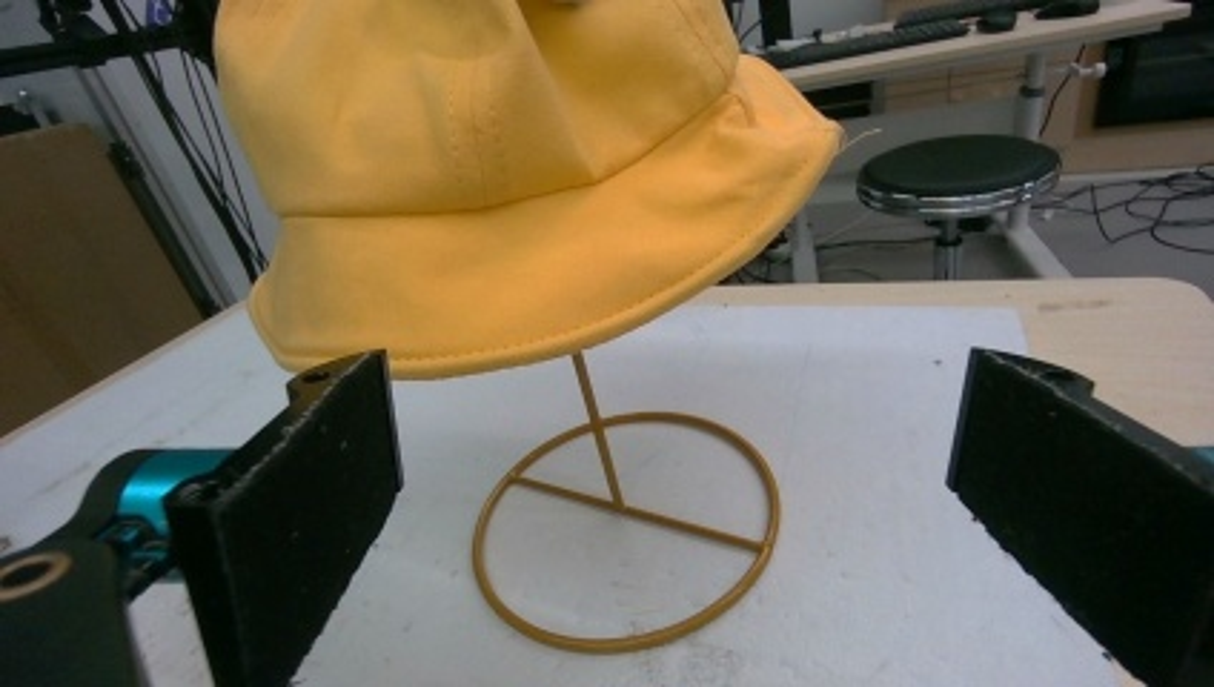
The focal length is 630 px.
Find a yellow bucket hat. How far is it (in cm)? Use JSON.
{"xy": [502, 173], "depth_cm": 16.5}
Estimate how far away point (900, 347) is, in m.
0.40
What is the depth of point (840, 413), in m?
0.35
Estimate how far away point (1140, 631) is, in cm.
6.4
